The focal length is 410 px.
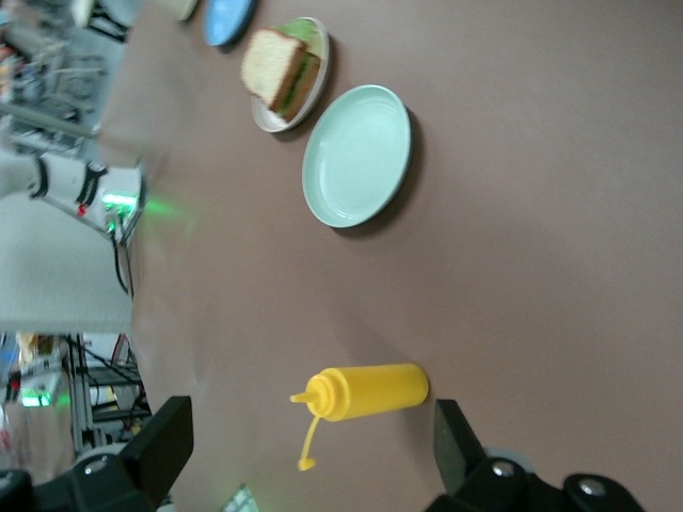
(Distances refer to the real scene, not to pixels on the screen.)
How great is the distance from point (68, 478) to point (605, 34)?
1.629ft

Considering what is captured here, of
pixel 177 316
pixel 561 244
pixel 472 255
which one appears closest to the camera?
pixel 561 244

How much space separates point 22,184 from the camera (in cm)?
101.3

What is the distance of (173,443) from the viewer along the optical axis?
0.439ft

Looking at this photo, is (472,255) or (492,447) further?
(472,255)

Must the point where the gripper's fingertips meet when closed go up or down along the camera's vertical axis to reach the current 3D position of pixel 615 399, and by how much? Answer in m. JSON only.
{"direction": "down", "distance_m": 0.057}

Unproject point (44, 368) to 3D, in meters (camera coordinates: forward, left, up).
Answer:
(1.643, 1.205, -0.445)

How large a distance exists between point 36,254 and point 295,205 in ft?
3.69

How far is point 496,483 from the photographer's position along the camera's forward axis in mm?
98

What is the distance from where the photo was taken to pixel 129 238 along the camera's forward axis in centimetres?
121.5

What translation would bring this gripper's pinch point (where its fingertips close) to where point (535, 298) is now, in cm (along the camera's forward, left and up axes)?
(23.0, -19.4, 2.1)

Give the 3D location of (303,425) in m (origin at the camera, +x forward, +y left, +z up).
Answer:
(0.595, 0.059, -0.242)

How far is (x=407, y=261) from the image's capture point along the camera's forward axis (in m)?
0.51

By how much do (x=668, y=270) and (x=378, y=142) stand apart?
1.172ft

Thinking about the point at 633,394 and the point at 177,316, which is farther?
the point at 177,316

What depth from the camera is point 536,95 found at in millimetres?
421

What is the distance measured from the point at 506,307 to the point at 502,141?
17.8 centimetres

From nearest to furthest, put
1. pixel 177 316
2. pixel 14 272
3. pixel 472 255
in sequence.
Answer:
pixel 472 255 < pixel 177 316 < pixel 14 272

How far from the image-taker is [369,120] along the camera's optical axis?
57.6 cm

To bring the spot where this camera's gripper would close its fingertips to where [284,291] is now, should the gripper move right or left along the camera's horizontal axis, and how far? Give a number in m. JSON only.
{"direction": "left", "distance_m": 0.086}

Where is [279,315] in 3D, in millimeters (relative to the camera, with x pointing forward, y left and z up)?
(671, 106, -93)

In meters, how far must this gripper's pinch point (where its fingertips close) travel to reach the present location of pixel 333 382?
0.22

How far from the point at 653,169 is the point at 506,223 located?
129mm

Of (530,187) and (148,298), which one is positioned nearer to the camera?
(530,187)

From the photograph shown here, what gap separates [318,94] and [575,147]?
1.339 feet

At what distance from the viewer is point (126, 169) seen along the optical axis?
1235 mm

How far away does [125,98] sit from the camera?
145.8cm
